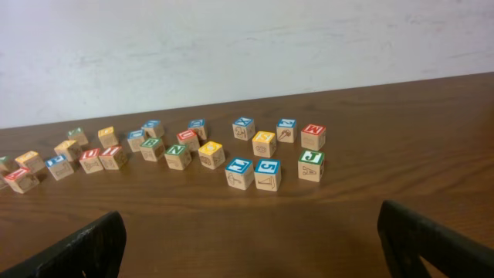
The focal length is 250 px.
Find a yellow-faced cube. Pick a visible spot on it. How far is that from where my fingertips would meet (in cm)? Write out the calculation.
Where the fingertips would meet: at (243, 229), depth ≈ 9.5 cm
Yellow-faced cube: at (211, 153), depth ≈ 38.6 cm
Forward = object depth − fingertip depth = 38.6 − 9.5 = 29.1 cm
Right of the fingertips ≈ -5.0 cm
Down from the fingertips ≈ -1.1 cm
Straight-line distance = √(forward² + right² + down²) = √(29.1² + (-5.0)² + (-1.1)²) = 29.5 cm
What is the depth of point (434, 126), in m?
0.413
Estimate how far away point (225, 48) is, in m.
0.552
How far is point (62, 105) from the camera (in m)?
0.651
